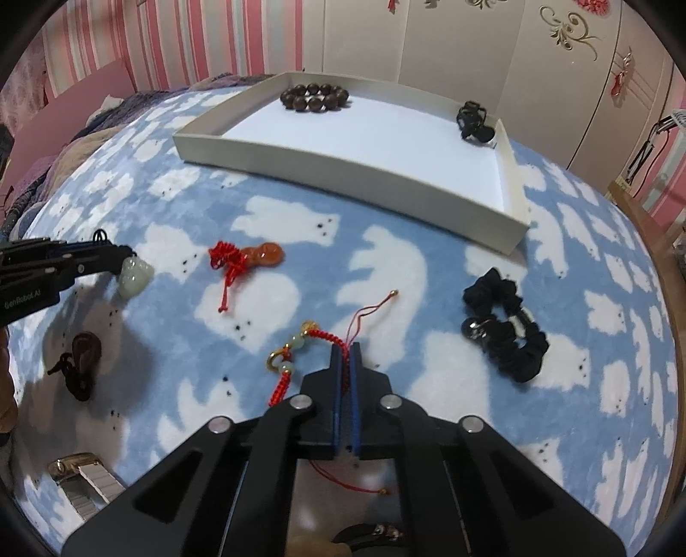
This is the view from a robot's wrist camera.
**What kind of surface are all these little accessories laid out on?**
They are on a patterned cloth with pale shapes on a blue background.

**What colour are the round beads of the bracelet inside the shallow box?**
Dark brown

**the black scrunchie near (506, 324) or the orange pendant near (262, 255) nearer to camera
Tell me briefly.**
Pretty sure it's the black scrunchie.

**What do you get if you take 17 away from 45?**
28

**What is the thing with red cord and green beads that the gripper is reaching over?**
It looks like a braided cord bracelet.

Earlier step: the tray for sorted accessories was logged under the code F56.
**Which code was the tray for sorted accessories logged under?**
The tray was logged under the code F56.

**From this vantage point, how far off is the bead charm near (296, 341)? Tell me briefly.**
Maybe 131 mm.

